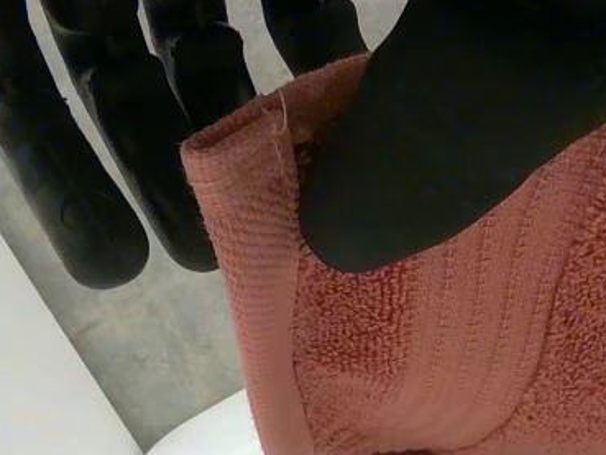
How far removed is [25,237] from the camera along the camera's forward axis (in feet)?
2.094

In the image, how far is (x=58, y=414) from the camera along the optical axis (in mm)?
532

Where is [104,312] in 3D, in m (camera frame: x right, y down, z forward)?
(-0.204, 0.088, 0.649)

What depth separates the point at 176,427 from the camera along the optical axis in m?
0.658

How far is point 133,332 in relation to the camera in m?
0.651

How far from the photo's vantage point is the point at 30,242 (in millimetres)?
639

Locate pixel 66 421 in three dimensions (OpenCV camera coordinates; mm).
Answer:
(-205, 168, 538)

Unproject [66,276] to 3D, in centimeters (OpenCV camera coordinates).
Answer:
(-24.2, 5.1, 64.7)

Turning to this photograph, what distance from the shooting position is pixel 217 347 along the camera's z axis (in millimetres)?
655

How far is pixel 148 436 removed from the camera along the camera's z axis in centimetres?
65.4

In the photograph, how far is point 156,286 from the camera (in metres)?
0.648

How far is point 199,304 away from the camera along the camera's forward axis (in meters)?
0.651
